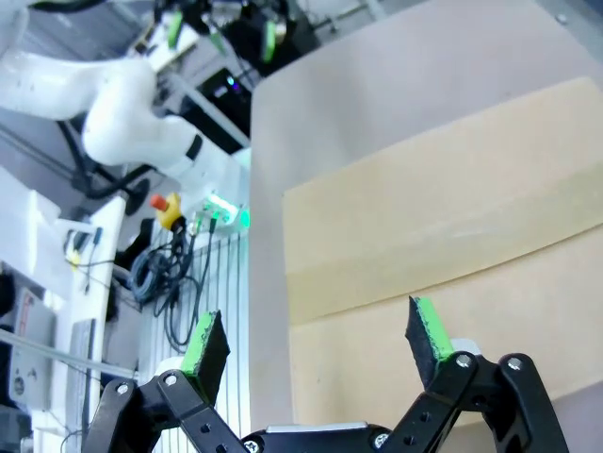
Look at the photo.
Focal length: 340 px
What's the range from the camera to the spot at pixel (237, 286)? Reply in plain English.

Along the camera's viewing axis, the spot at pixel (237, 286) is 48.5cm out.

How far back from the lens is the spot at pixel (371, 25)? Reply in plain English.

In camera coordinates, the spot at pixel (371, 25) has a depth of 63.0cm.

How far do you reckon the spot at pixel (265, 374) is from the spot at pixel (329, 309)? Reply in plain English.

Between the spot at pixel (265, 374) and the spot at pixel (329, 309), the distance is 16.5cm.

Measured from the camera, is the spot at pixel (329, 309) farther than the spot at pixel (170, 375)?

yep

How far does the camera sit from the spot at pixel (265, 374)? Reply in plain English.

The spot at pixel (265, 374) has a depth from the camera of 37.8cm.

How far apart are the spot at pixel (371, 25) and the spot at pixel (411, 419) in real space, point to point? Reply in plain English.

From the spot at pixel (371, 25) to the spot at pixel (411, 419) it is 75.5cm.

